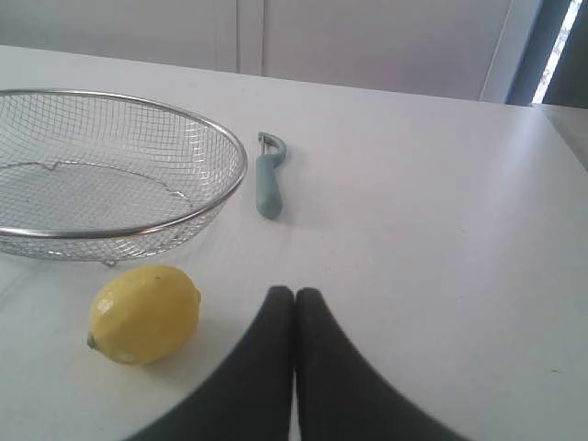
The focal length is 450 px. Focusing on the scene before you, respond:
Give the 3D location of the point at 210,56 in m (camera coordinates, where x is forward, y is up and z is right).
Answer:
(1.111, 0.354, -0.200)

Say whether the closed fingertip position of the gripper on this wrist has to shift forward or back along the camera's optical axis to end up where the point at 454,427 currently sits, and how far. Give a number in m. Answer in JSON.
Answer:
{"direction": "forward", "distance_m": 0.140}

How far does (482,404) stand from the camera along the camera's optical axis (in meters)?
0.27

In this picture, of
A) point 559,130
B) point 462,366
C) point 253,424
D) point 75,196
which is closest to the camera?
point 253,424

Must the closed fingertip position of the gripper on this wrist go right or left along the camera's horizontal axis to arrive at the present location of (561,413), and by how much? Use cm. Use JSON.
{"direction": "right", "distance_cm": 15.8}

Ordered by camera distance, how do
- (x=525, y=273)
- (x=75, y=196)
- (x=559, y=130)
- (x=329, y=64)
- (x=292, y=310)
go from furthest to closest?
(x=329, y=64), (x=559, y=130), (x=75, y=196), (x=525, y=273), (x=292, y=310)

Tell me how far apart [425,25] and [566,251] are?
2.360 ft

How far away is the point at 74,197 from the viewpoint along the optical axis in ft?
1.39

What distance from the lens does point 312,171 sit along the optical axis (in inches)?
19.29

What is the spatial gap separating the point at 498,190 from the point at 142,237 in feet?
1.18

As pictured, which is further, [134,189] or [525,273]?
[134,189]

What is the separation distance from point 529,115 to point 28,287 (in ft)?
2.12

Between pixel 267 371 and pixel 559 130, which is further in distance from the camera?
pixel 559 130

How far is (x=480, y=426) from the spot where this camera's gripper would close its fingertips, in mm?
199

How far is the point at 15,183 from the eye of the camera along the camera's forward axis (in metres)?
0.43

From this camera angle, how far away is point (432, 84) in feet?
3.43

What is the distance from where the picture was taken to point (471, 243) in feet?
1.32

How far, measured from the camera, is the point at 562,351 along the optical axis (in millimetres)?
309

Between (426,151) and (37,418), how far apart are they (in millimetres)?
458

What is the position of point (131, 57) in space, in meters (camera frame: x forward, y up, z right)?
(1.149, 0.363, -0.405)

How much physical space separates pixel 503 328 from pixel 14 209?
40.9cm

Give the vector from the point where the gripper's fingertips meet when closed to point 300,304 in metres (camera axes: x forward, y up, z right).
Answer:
(-0.012, 0.009, 0.000)

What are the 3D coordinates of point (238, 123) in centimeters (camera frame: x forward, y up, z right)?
(58.0, 10.0, -7.0)

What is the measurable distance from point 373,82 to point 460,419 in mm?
899

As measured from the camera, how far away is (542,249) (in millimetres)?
401

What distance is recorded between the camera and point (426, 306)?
336mm

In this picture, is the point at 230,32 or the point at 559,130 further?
the point at 230,32
